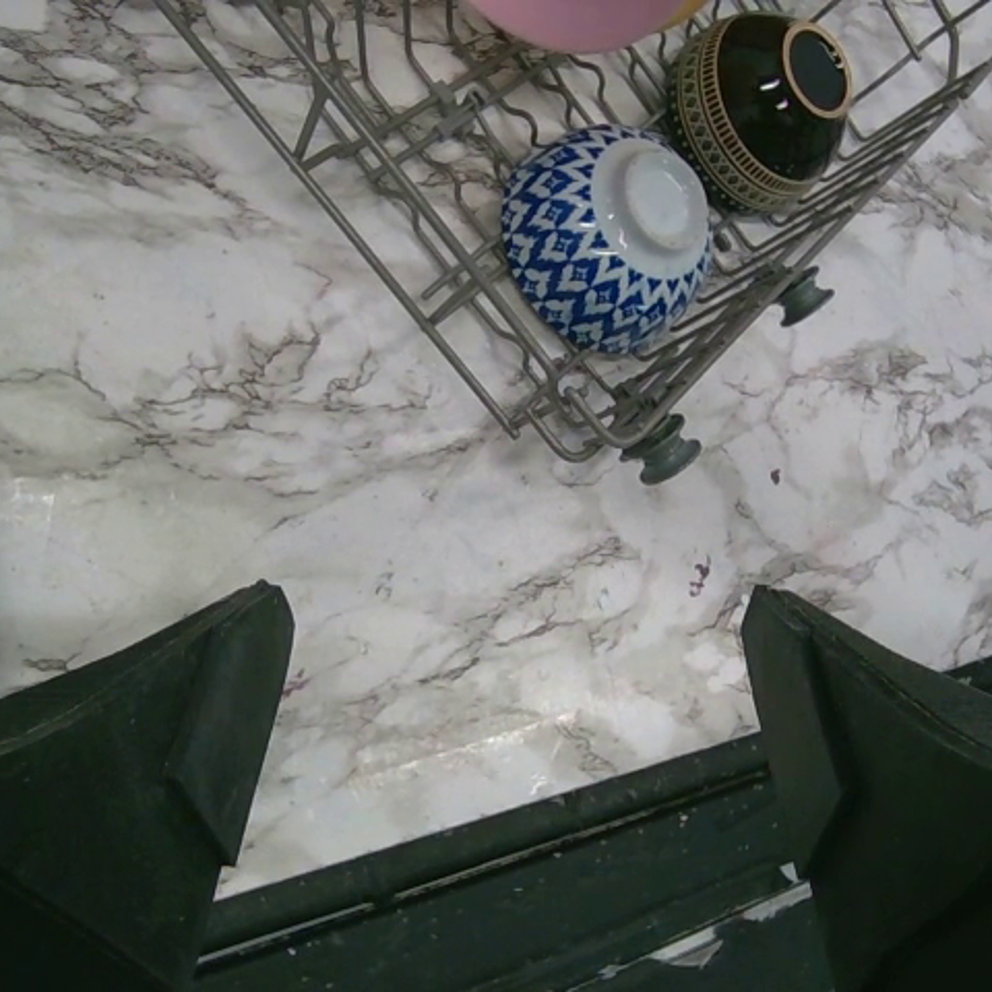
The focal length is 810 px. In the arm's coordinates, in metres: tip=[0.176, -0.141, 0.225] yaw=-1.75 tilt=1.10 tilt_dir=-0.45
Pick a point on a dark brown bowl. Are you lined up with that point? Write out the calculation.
Dark brown bowl: pixel (759, 83)
Spot straight below the gripper: (292, 625)
Offset right in the picture ≈ 0.211 m
Offset up in the picture ≈ 0.284 m
Picture right, in the arm's axes = (cos(yaw), sin(yaw)) = (cos(-1.75), sin(-1.75)) = (-0.178, -0.984)
Picture up, in the arm's axes = (-sin(yaw), cos(yaw)) = (0.984, -0.178)
Move = offset right × picture right + offset up × picture up = 0.211 × (-0.178, -0.984) + 0.284 × (0.984, -0.178) = (0.242, -0.258) m
New position = tip + move = (0.176, -0.141) + (0.242, -0.258) = (0.418, -0.399) m
Length of the move = √(0.242² + (-0.258)²) = 0.354 m
Lined up (within 0.02 m)? 0.354 ≥ 0.02, so no
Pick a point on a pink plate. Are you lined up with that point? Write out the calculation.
Pink plate: pixel (575, 32)
Spot straight below the gripper: (292, 625)
Offset right in the picture ≈ 0.080 m
Offset up in the picture ≈ 0.240 m
Picture right, in the arm's axes = (cos(yaw), sin(yaw)) = (cos(-1.75), sin(-1.75)) = (-0.178, -0.984)
Picture up, in the arm's axes = (-sin(yaw), cos(yaw)) = (0.984, -0.178)
Move = offset right × picture right + offset up × picture up = 0.080 × (-0.178, -0.984) + 0.240 × (0.984, -0.178) = (0.222, -0.121) m
New position = tip + move = (0.176, -0.141) + (0.222, -0.121) = (0.398, -0.262) m
Length of the move = √(0.222² + (-0.121)²) = 0.253 m
Lined up (within 0.02 m)? 0.253 ≥ 0.02, so no
